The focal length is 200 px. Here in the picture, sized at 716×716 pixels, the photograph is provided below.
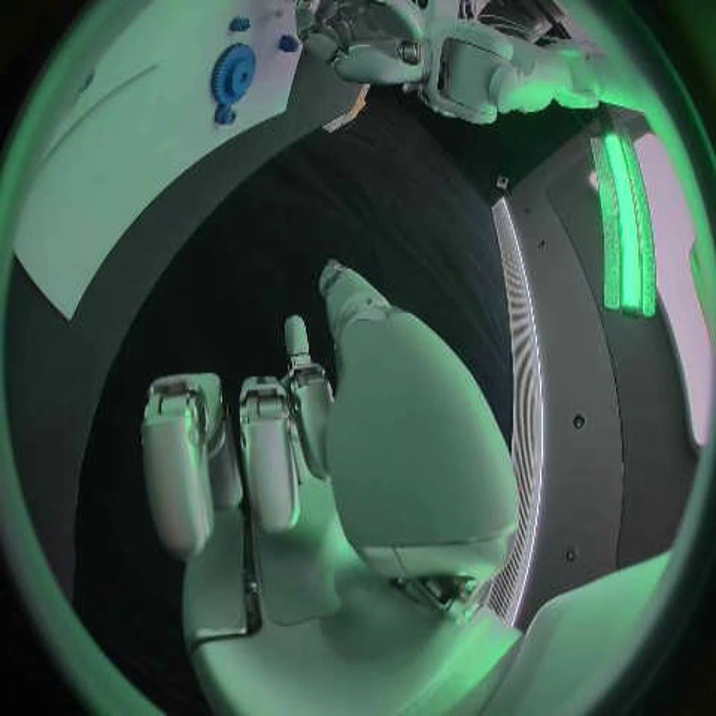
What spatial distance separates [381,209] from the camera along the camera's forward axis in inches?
37.25

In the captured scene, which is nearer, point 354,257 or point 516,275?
point 354,257

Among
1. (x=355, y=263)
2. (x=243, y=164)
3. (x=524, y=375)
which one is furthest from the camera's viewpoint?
(x=524, y=375)

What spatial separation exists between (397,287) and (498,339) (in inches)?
34.73

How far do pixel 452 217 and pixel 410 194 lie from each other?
0.43 meters

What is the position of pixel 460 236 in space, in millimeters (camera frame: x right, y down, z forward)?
(795, -723, 1260)

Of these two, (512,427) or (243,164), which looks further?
(512,427)

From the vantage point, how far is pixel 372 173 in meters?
1.00

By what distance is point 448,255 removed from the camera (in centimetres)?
111.4

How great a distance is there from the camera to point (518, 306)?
1300 millimetres

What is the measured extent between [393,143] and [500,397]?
1.68m

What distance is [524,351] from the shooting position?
1.17 metres

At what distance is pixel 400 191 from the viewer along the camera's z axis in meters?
1.07

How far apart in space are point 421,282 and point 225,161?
908 mm

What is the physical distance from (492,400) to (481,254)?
96.8cm

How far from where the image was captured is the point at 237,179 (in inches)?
10.20

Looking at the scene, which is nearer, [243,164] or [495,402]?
[243,164]

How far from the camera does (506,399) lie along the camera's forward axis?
1.08 m

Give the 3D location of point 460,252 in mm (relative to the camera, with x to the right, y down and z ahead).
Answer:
(739, -581, 1194)

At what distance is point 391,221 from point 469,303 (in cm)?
60.9

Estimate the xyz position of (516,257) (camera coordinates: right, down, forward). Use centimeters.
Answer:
(158.2, -78.1, 146.1)

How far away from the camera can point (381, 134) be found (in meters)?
1.21

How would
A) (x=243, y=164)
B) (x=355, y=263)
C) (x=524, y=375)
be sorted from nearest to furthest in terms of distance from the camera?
(x=243, y=164)
(x=355, y=263)
(x=524, y=375)
